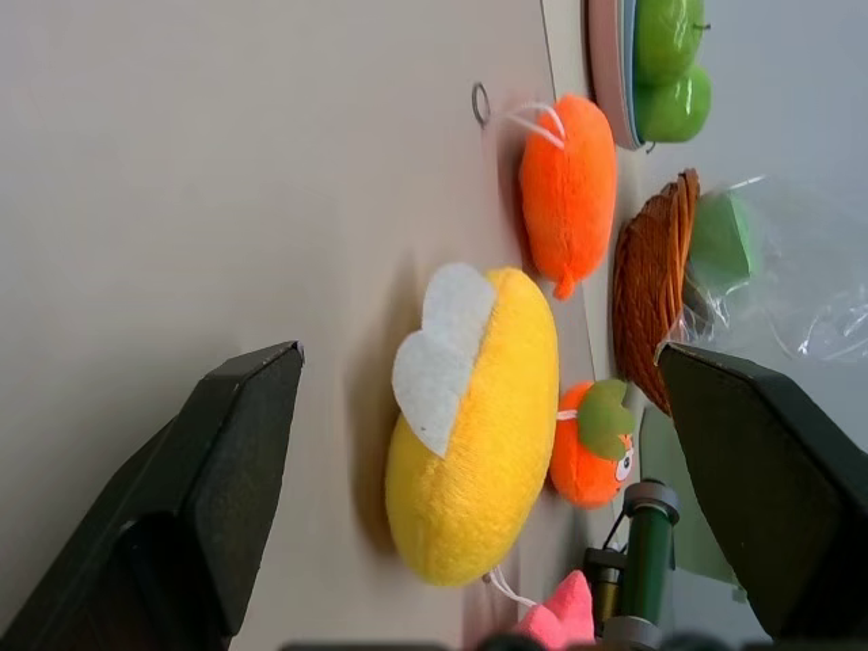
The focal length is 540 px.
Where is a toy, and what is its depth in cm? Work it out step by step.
Location: (475, 376)
Opposite edges: (461, 584), (482, 275)
Apparent size = √((482 − 461)² + (584 − 275)²) = 310 px
Physical size ≈ 8.8 cm
Distance from the camera = focal length × physical size / apparent size = 540 × 8.8 / 310 = 15.3 cm
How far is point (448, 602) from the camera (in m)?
0.184
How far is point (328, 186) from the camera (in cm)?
12.7
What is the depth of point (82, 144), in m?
0.078
